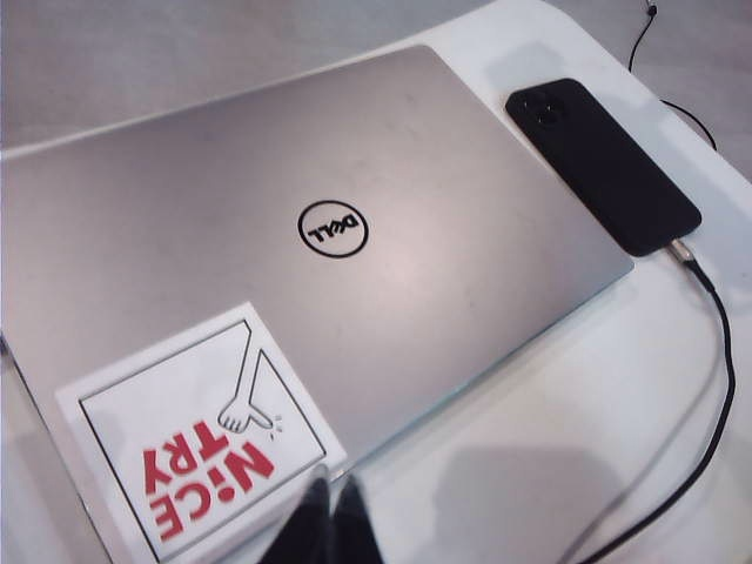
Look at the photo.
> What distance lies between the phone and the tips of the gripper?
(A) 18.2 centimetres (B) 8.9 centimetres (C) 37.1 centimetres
(C) 37.1 centimetres
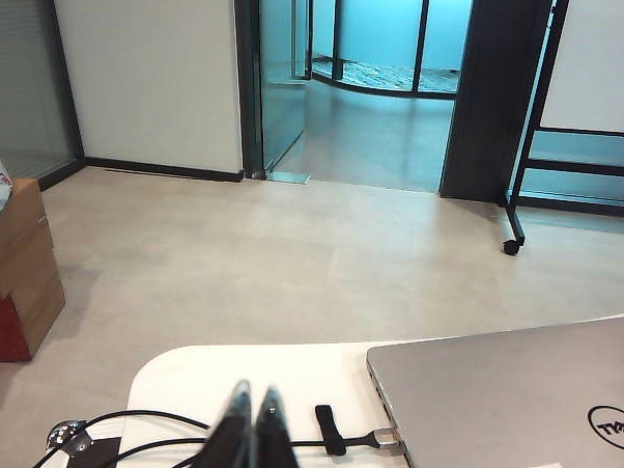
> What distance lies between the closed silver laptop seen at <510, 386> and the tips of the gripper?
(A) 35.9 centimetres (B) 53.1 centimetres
(A) 35.9 centimetres
